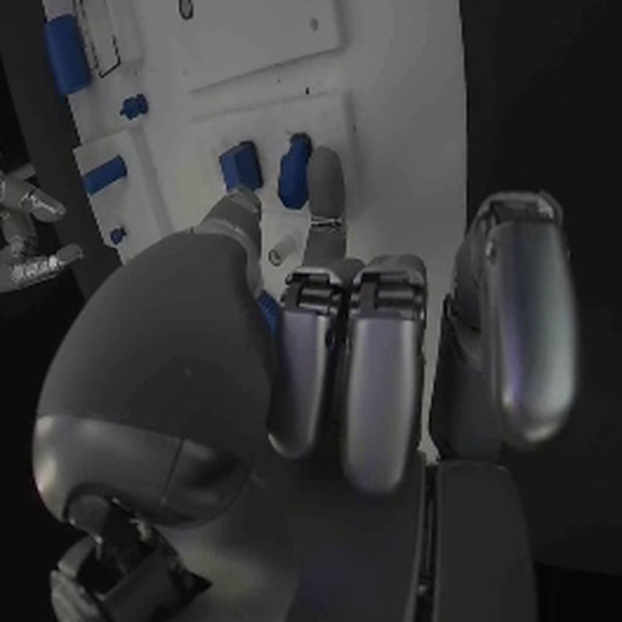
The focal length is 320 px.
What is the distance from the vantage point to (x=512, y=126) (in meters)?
0.11

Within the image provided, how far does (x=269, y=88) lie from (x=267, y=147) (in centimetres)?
2.5

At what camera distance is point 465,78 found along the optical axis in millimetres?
107

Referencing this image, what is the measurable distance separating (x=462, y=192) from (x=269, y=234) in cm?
11.2

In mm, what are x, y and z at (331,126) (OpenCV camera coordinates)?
(10, -66, 133)

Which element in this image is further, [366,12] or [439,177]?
[439,177]

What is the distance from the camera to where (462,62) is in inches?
4.03

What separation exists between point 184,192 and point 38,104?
370 millimetres

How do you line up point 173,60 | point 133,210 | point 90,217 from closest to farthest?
point 173,60, point 133,210, point 90,217

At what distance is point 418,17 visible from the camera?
3.92 inches

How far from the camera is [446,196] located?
13.3 centimetres

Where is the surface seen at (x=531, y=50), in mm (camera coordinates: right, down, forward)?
(90, -73, 91)

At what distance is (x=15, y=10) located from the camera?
0.813 feet

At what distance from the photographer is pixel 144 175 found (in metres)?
0.22

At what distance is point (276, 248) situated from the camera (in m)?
0.18

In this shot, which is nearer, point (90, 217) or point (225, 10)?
point (225, 10)

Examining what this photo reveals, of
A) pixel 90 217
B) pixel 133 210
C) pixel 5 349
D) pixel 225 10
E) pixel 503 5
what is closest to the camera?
pixel 503 5

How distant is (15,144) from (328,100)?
1.45 metres

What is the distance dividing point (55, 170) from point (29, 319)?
2.600 feet

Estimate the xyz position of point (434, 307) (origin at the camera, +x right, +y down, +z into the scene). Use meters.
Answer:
(0.065, 0.000, 0.164)

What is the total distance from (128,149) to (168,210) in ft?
0.18

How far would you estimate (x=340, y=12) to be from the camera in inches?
4.29

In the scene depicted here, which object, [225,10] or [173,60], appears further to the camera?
[173,60]
